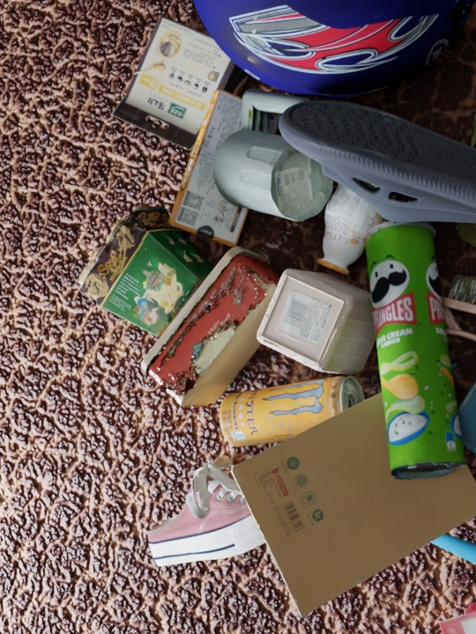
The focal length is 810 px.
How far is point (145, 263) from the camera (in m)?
0.829
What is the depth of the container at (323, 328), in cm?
80.7
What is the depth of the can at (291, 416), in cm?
83.2
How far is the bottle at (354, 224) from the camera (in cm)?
82.7
